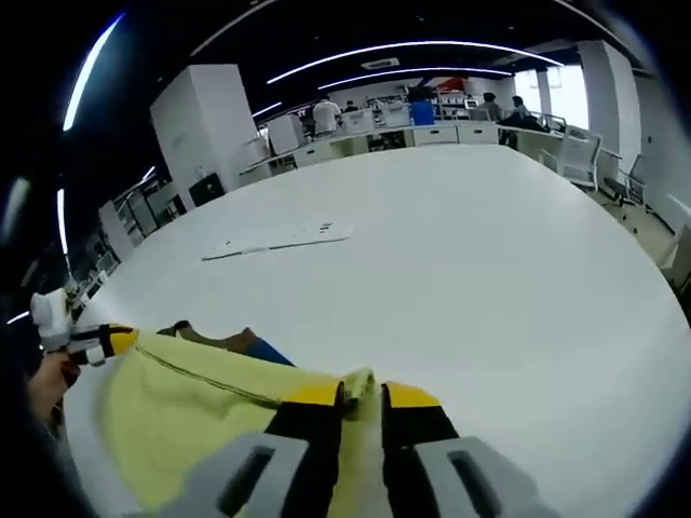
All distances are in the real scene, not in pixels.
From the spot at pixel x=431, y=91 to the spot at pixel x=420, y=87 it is 289 millimetres.
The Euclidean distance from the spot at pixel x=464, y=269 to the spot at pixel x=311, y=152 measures 2169 millimetres.
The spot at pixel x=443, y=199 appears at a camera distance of 310 millimetres.
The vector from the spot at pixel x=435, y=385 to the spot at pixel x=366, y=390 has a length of 41 millimetres.
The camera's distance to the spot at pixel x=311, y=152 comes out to 1926 millimetres.
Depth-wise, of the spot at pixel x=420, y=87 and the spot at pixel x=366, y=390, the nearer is the spot at pixel x=366, y=390.
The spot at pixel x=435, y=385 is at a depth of 118 millimetres.
